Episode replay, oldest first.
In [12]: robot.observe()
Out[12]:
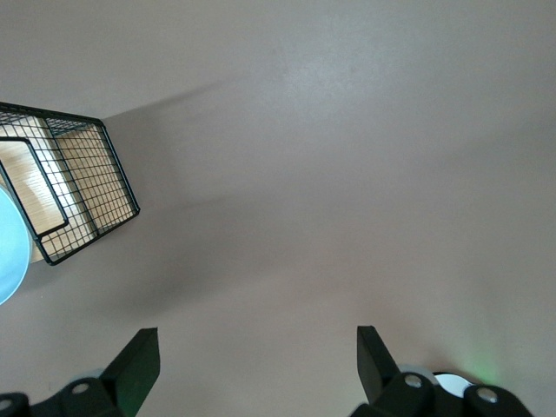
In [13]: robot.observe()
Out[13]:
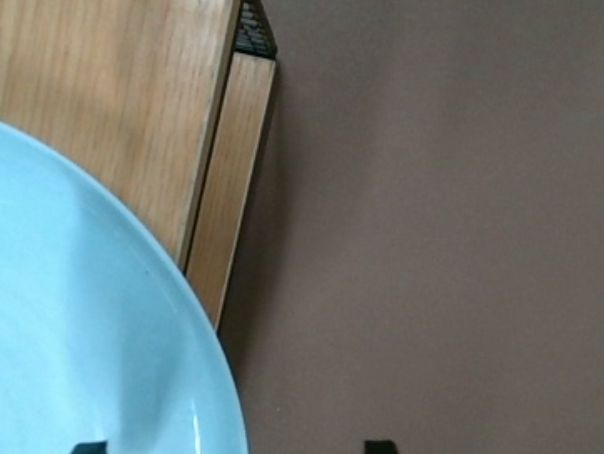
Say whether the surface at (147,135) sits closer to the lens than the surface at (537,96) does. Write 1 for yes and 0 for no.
1
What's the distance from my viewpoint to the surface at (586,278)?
roughly 322 mm
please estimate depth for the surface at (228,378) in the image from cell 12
roughly 625 mm
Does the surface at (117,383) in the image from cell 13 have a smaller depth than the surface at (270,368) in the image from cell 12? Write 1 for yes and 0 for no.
1
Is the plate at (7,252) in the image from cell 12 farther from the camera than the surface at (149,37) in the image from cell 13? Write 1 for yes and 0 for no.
1
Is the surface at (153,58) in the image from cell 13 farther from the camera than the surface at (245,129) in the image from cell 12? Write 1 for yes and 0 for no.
0
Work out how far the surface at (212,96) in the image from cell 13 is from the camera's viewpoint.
roughly 158 mm
